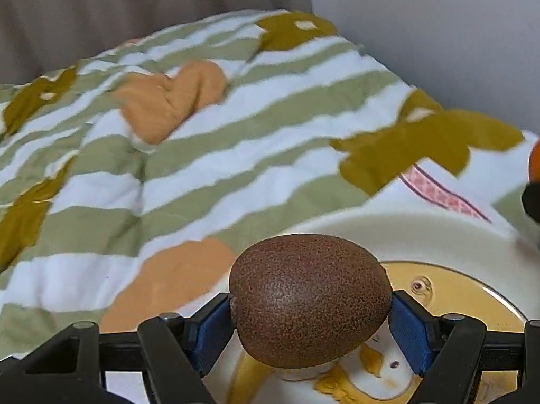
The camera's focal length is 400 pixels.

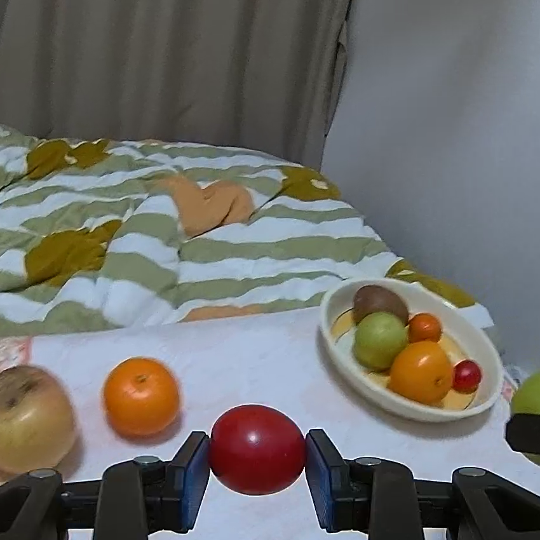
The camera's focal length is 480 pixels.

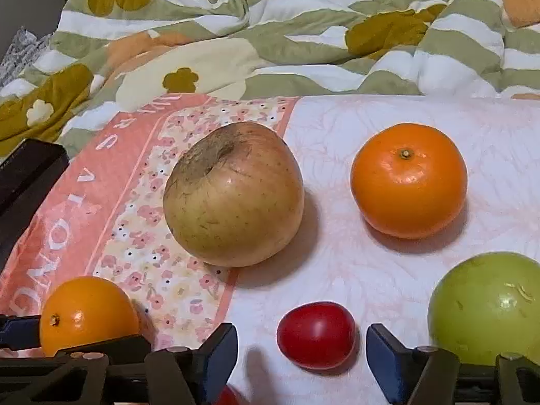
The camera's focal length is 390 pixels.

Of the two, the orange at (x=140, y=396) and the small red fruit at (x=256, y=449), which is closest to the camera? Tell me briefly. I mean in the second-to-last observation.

The small red fruit is nearer.

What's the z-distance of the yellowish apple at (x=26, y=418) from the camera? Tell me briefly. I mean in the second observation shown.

It's 10.2 inches away.

